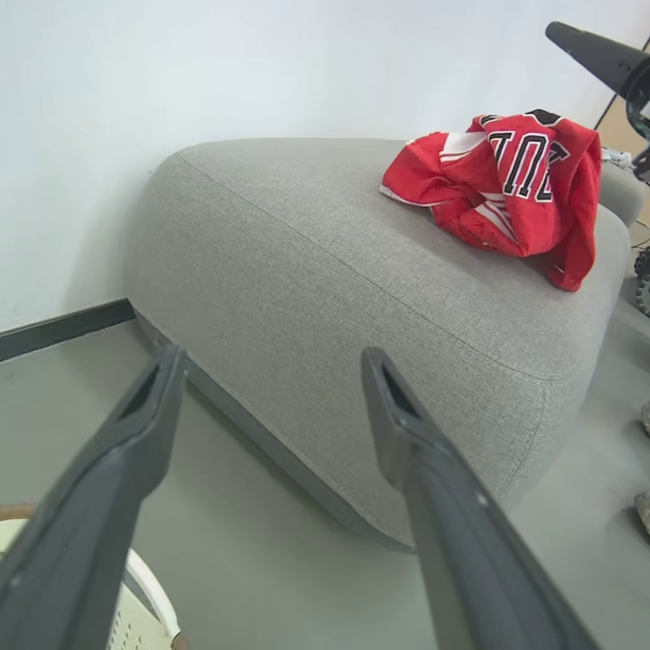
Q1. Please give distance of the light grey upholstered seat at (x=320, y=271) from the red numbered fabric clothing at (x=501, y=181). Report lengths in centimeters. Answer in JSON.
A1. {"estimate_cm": 18.4}

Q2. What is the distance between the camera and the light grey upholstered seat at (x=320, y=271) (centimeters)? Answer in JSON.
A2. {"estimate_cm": 41.9}

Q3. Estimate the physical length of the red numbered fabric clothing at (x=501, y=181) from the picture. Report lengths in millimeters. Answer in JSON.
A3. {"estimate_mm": 190}

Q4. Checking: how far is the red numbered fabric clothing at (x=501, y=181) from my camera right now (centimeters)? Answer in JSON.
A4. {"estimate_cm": 39.7}

